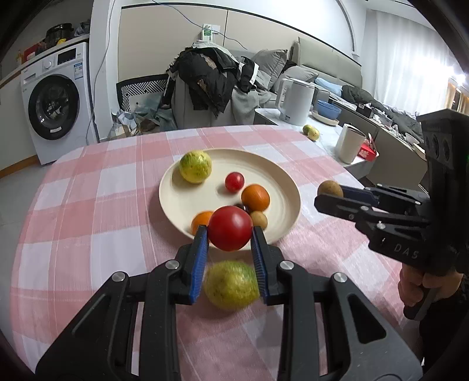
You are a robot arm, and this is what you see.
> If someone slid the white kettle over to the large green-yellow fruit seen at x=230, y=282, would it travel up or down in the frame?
down
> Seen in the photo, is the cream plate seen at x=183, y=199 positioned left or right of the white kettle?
left
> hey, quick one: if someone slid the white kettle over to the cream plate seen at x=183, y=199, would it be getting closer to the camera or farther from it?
closer
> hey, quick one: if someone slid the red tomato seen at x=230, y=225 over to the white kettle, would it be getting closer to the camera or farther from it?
farther
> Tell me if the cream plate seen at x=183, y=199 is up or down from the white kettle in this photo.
down
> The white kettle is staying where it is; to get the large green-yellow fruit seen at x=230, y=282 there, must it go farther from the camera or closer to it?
farther
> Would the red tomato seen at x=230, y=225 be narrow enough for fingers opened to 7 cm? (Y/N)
Y
